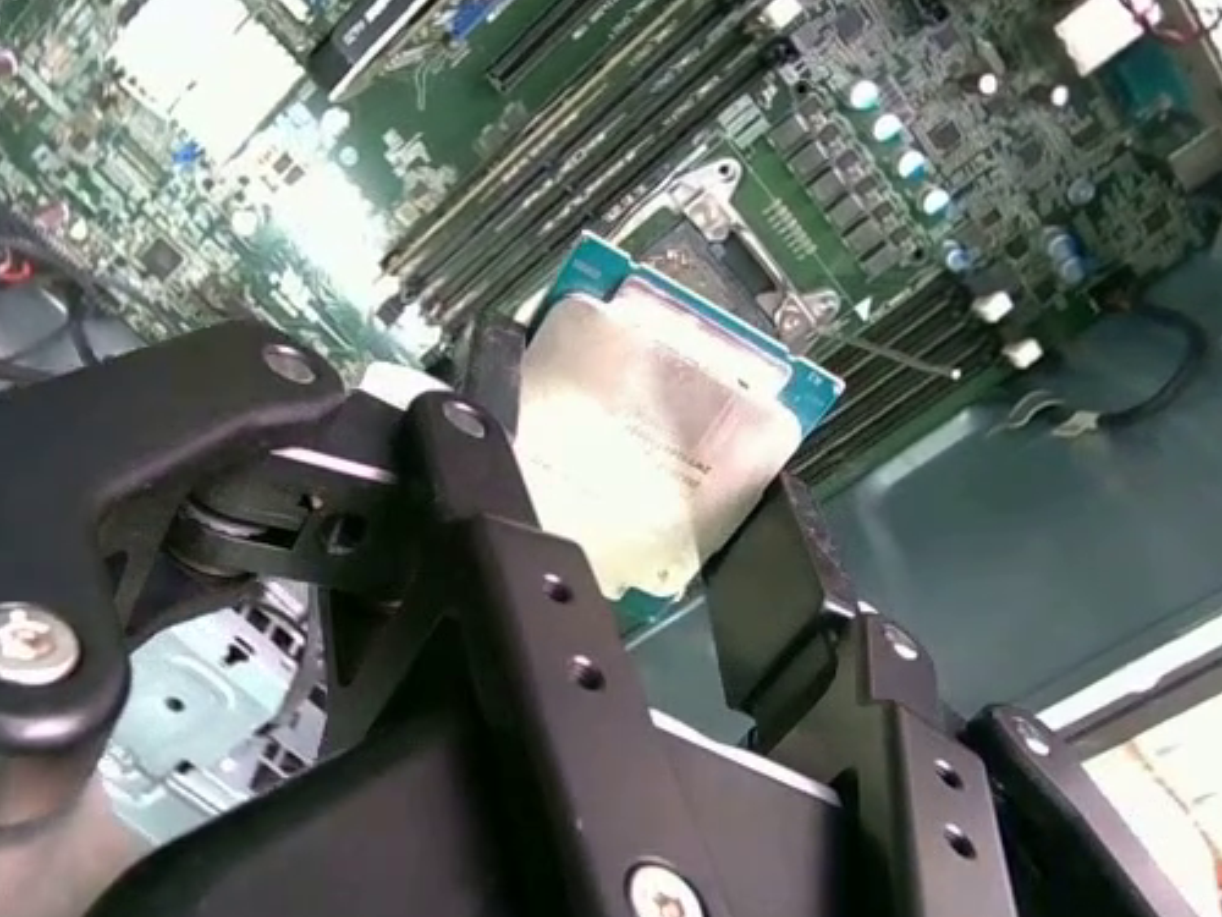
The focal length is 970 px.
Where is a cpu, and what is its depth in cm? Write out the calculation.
Pixel: (663, 438)
Edge pixels: (519, 364), (753, 505)
Size in pixels = √((753 − 519)² + (505 − 364)²) = 273 px
Actual size ≈ 4.3 cm
Distance = focal length × actual size / size in pixels = 970 × 4.3 / 273 = 15.3 cm
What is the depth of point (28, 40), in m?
0.30
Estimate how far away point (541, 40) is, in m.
0.29
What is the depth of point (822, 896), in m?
0.08
